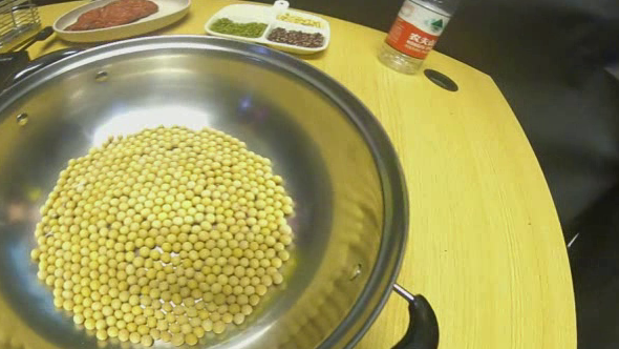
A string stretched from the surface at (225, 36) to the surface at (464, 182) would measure 331 mm.
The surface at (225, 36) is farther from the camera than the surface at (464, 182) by 77 mm.
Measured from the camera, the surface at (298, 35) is 432 mm away.
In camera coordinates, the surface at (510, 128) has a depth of 442 mm.
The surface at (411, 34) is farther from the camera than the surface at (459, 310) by 190 mm.
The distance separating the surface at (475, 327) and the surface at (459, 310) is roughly 21 mm.
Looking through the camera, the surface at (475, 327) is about 202 mm away.
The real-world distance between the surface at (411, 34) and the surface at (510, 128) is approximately 206 mm.
